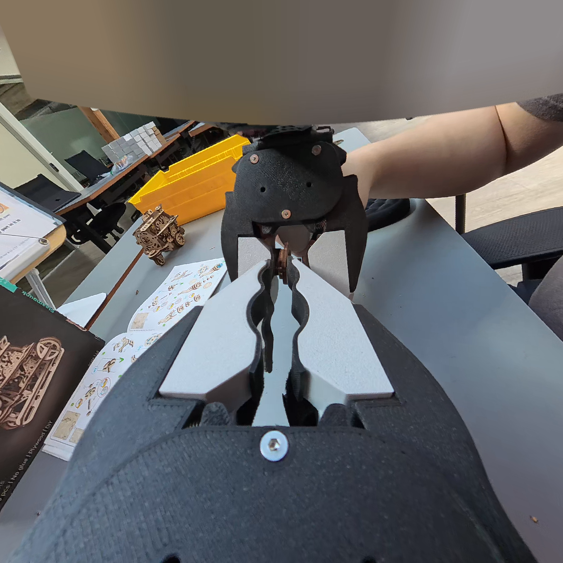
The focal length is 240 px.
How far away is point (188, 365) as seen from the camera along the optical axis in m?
0.07

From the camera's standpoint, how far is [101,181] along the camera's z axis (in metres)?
2.35

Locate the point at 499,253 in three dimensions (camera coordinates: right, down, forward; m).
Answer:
(0.328, -0.042, 0.355)

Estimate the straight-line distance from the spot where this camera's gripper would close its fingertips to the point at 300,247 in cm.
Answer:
3.9

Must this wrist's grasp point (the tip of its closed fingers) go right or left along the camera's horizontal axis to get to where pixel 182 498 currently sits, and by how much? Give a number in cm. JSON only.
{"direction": "left", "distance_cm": 1.8}

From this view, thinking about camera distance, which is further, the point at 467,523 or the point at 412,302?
the point at 412,302

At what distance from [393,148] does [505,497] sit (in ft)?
0.92

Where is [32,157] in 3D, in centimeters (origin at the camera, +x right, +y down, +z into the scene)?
(-412.0, -205.6, 390.2)

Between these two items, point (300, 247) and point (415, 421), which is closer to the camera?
point (415, 421)

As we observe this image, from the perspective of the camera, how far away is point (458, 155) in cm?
25.7

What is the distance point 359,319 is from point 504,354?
0.16m

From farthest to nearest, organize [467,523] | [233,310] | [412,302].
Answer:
[412,302] → [233,310] → [467,523]

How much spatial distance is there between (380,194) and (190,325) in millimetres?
254

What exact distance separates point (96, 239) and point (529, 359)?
9.297 ft

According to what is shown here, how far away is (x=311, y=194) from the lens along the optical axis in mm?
149

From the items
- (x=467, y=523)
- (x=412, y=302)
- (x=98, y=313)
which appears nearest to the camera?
(x=467, y=523)

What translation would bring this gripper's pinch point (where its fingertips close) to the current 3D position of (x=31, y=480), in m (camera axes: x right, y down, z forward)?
(-0.261, 0.222, 0.094)

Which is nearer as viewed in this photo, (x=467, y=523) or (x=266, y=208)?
(x=467, y=523)

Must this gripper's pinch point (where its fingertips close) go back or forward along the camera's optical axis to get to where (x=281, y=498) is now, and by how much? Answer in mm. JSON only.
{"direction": "back", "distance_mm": 110}

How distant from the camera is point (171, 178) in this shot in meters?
0.71

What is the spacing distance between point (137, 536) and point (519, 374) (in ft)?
0.73

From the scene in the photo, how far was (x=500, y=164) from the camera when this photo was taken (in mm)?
275

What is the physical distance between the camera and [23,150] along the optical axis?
3.82 m

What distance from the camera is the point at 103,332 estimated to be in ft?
1.30

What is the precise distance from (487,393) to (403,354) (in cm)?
14.4

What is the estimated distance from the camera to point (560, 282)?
23.3cm

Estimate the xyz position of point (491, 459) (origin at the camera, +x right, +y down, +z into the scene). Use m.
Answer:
(0.124, 0.105, 0.139)
